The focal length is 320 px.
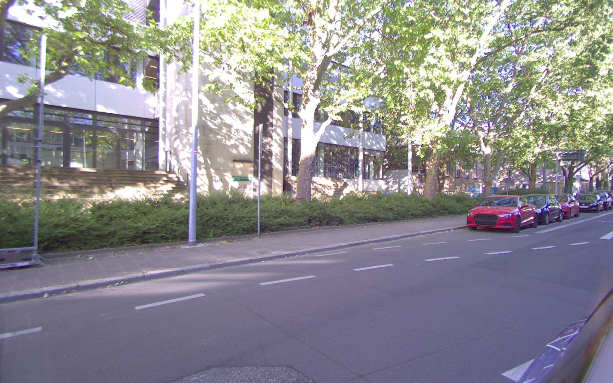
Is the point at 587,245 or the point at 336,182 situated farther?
the point at 336,182

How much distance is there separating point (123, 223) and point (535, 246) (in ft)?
35.1

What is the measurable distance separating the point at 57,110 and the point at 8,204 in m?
17.1

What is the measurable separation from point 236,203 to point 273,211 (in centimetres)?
119

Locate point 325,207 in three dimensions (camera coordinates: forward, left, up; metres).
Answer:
(11.43, -0.85, -0.68)

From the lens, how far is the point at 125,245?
7.22m

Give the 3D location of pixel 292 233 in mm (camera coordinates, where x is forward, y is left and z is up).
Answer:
(10062, 308, -1379)

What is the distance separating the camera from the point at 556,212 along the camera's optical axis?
15753 millimetres

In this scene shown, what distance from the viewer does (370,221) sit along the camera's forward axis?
13052mm

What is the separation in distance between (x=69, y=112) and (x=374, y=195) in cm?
2015

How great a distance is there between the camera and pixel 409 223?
13565 mm

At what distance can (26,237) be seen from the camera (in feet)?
20.3

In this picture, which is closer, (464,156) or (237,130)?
(237,130)

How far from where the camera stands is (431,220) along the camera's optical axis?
15.0m

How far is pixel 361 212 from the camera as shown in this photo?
41.5ft

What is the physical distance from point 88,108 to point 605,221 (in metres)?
27.3

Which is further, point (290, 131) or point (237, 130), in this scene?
point (290, 131)

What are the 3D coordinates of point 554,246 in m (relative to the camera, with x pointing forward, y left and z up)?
(8.61, -6.86, -1.53)

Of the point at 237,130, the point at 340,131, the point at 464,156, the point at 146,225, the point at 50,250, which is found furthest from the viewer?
the point at 464,156

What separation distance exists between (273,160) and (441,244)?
12.2m

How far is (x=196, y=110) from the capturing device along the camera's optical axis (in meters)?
7.94

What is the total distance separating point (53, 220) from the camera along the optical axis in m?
6.58

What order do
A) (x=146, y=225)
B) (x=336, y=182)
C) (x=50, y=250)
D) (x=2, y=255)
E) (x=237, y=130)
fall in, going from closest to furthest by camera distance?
1. (x=2, y=255)
2. (x=50, y=250)
3. (x=146, y=225)
4. (x=237, y=130)
5. (x=336, y=182)
